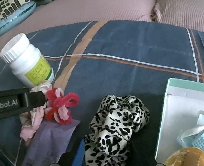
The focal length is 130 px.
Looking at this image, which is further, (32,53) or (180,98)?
(32,53)

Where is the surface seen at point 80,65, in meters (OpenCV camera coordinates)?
(-0.037, -0.030, 0.222)

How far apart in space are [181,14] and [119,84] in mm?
316

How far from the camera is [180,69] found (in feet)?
0.561

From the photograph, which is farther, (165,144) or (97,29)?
(97,29)

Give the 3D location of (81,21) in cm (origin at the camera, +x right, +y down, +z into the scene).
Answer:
(-6.4, -19.1, 37.8)

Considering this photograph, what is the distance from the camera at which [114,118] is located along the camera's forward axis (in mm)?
123

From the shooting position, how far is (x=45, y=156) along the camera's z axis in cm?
13.4

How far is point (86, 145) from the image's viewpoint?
0.123 meters

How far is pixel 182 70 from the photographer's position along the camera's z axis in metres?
0.170

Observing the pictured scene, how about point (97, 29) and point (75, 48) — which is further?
point (97, 29)

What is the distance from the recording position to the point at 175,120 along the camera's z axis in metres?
0.130

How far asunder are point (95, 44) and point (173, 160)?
8.64 inches

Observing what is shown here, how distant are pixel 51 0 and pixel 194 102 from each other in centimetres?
117.3

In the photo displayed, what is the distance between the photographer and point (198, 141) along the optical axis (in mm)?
91

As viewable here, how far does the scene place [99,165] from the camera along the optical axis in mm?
102

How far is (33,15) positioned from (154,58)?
2.523ft
